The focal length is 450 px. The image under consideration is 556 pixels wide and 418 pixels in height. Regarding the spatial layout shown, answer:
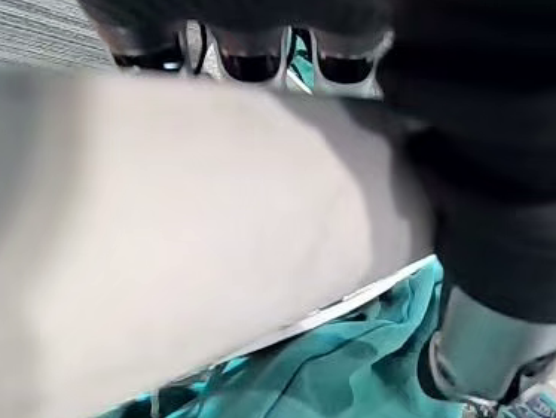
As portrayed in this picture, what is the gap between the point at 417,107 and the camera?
0.180 feet

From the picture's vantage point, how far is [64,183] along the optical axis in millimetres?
45

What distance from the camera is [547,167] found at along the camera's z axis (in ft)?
0.154

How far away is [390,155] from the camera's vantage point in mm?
65

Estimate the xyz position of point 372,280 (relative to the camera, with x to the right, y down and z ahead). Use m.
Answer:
(0.013, 0.010, 0.062)

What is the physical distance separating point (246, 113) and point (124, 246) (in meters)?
0.020

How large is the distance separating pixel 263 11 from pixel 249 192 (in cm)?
3.0

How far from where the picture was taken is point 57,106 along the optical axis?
46 millimetres

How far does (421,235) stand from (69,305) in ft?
0.159

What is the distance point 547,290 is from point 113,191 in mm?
56

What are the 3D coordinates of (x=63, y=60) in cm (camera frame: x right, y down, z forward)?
(-29.1, -20.0, 69.7)

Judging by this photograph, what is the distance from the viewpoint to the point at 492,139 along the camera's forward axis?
49mm

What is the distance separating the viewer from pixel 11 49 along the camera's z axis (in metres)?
0.658

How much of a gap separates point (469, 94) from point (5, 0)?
776mm

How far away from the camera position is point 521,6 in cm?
4.0

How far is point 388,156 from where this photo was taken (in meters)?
0.065

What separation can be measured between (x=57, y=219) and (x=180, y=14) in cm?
4.3

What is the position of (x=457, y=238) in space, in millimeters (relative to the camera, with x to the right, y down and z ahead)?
(26, 4, 63)
